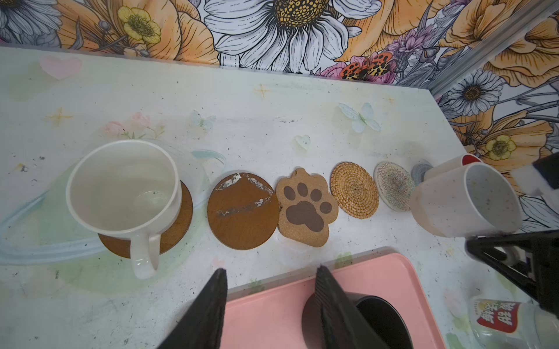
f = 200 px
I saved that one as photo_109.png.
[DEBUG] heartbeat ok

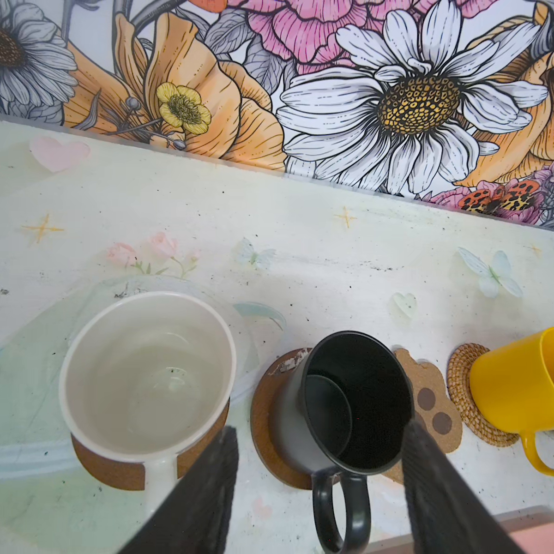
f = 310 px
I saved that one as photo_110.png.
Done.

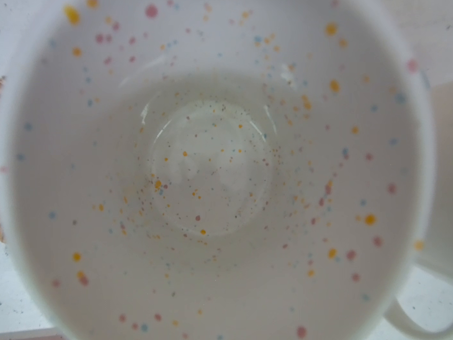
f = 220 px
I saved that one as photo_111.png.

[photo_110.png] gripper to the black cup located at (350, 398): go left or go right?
right
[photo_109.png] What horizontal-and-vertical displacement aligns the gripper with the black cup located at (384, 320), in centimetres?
right by 12.7, down by 15.3
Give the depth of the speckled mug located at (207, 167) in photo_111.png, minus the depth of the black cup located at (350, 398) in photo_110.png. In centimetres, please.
-15.9
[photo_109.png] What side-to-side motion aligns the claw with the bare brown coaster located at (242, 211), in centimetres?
left by 4.3
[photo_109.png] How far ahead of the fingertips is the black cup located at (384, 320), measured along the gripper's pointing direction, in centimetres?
6.2
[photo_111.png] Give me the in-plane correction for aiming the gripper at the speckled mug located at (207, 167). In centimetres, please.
right by 0.1, up by 3.9
